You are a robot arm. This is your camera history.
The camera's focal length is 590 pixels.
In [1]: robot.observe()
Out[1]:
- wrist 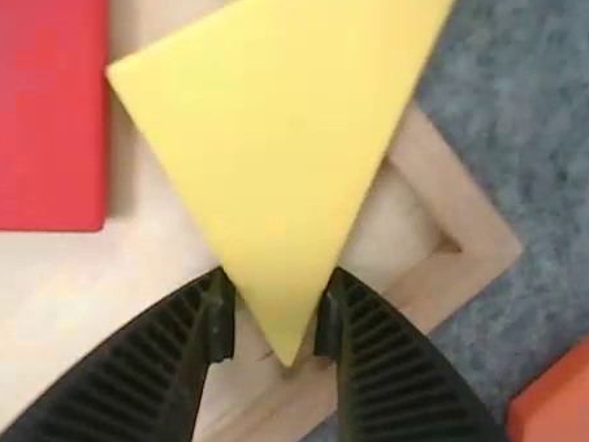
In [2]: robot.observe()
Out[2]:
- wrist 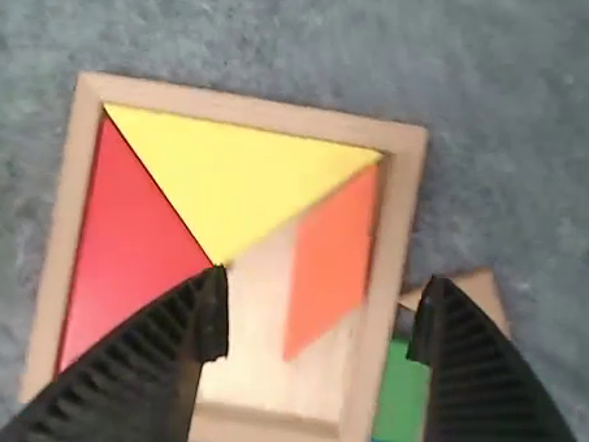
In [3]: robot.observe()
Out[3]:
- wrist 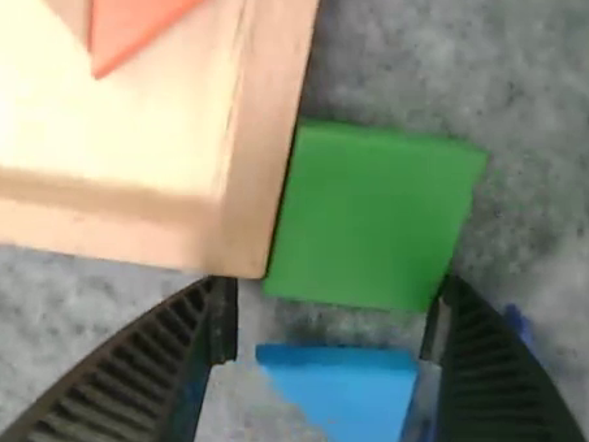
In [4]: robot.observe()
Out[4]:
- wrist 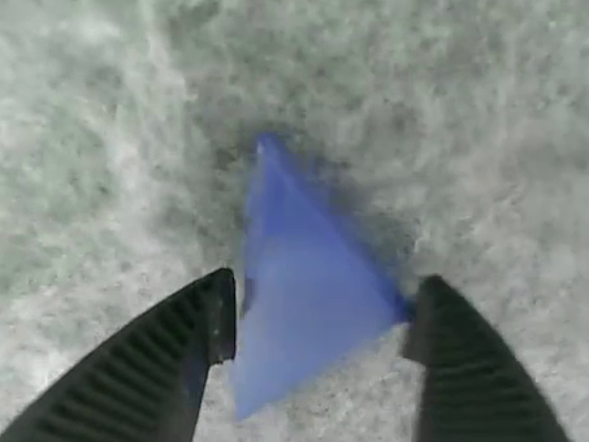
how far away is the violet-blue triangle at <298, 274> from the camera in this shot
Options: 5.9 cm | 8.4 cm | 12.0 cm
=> 12.0 cm
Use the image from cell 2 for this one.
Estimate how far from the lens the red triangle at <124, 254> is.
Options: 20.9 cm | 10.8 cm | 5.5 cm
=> 20.9 cm
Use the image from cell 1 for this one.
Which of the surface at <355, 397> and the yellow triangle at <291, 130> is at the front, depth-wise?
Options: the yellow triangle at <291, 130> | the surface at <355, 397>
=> the surface at <355, 397>
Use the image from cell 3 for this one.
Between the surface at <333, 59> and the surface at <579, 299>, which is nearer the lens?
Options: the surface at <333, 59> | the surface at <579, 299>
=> the surface at <333, 59>
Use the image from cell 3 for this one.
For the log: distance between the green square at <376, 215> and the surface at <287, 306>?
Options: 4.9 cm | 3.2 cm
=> 3.2 cm
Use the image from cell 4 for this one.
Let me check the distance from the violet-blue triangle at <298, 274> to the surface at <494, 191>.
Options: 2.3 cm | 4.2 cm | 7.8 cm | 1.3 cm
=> 4.2 cm
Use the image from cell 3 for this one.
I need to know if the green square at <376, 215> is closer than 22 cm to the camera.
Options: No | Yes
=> Yes
